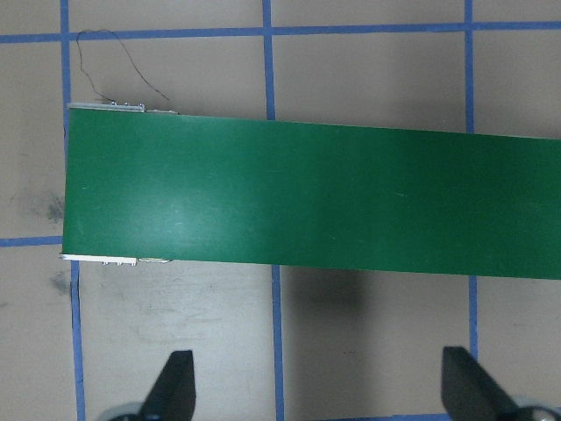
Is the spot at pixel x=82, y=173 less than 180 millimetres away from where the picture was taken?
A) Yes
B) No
B
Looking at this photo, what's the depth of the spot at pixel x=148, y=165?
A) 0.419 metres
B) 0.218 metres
A
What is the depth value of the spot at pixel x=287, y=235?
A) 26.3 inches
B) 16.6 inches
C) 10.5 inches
B
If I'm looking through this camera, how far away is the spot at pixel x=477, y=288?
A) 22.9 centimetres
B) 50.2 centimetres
B
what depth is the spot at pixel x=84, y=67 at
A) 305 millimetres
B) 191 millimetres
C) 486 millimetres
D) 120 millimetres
C
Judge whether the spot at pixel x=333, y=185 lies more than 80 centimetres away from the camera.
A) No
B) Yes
A
